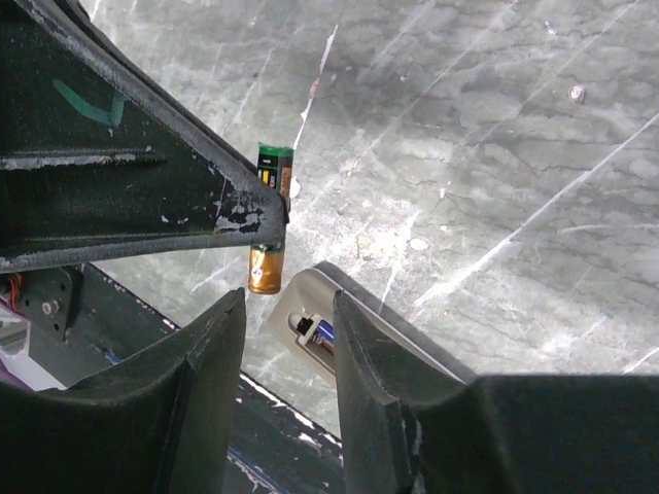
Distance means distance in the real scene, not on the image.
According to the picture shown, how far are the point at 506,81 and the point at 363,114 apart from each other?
2.64 inches

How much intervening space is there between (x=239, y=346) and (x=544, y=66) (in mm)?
171

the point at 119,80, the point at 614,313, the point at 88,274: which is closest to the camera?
the point at 119,80

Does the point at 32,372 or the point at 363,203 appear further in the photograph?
the point at 32,372

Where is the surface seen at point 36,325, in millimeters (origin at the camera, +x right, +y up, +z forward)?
(-258, -69, 376)

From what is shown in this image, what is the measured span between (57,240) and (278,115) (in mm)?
163

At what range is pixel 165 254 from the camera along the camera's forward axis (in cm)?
30.6

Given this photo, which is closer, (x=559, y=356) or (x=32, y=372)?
(x=559, y=356)

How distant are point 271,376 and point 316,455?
0.190ft

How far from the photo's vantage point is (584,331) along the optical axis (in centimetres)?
20.9

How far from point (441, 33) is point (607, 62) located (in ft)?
0.226

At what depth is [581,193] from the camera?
198mm

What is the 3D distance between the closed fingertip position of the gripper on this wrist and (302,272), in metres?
0.098

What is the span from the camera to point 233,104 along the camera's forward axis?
260 millimetres

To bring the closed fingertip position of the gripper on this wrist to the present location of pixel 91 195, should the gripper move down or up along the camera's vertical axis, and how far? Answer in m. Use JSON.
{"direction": "up", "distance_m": 0.031}

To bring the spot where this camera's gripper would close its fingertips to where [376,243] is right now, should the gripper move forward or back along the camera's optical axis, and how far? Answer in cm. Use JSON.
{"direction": "forward", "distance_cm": 9.2}

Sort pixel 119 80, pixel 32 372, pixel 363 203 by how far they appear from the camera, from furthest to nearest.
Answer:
pixel 32 372 > pixel 363 203 > pixel 119 80

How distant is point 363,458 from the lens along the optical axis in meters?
0.064

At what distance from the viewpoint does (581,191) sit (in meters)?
0.198

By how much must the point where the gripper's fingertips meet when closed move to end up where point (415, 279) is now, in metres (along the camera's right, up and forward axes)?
(0.059, 0.001, 0.087)

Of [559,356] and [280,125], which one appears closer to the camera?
[559,356]

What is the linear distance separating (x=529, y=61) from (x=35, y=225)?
19.7 centimetres

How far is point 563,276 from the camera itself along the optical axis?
0.680ft

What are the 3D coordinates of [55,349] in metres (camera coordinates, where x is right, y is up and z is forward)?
(-0.241, -0.090, 0.377)

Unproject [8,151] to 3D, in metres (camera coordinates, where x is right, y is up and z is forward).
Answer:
(-0.078, 0.023, 0.103)

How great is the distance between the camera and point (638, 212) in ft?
0.627

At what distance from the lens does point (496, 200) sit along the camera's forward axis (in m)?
0.212
